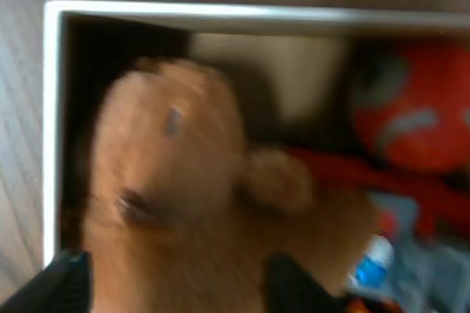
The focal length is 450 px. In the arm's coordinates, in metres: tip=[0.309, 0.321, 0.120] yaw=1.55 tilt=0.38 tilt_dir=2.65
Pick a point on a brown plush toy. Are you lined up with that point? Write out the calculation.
Brown plush toy: at (204, 203)
Going straight down, the gripper lands at: (156, 238)
Error right in the image: about 0.014 m
Error up in the image: about 0.007 m
Image right, in the arm's axes = (cos(yaw), sin(yaw)) = (cos(1.55), sin(1.55)) = (0.021, 1.000)
Image up, in the arm's axes = (-sin(yaw), cos(yaw)) = (-1.000, 0.021)
Move = error right * image right + error up * image up = 0.014 * (0.021, 1.000) + 0.007 * (-1.000, 0.021) = (-0.007, 0.014) m
Target = tip + move = (0.309, 0.321) + (-0.007, 0.014) = (0.302, 0.335) m
Length of the move = sqrt((-0.007)^2 + 0.014^2) = 0.016 m
Lined up (within 0.02 m)? 0.016 < 0.02, so yes
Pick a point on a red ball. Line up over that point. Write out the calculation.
Red ball: at (422, 95)
Going straight down, the gripper lands at: (156, 238)
Error right in the image: about 0.109 m
Error up in the image: about 0.037 m
Image right, in the arm's axes = (cos(yaw), sin(yaw)) = (cos(1.55), sin(1.55)) = (0.021, 1.000)
Image up, in the arm's axes = (-sin(yaw), cos(yaw)) = (-1.000, 0.021)
Move = error right * image right + error up * image up = 0.109 * (0.021, 1.000) + 0.037 * (-1.000, 0.021) = (-0.035, 0.110) m
Target = tip + move = (0.309, 0.321) + (-0.035, 0.110) = (0.274, 0.431) m
Length of the move = sqrt((-0.035)^2 + 0.110^2) = 0.115 m
Lined up before moving (within 0.02 m)? 0.115 >= 0.02, so no
